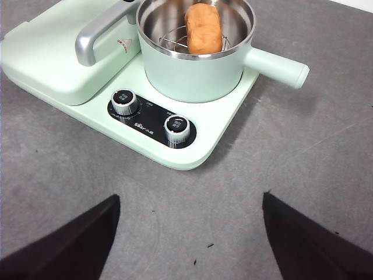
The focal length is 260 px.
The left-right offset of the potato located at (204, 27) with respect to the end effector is 1.6 cm right.
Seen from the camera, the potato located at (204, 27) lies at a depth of 34.5 cm.
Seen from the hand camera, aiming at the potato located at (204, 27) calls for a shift up.
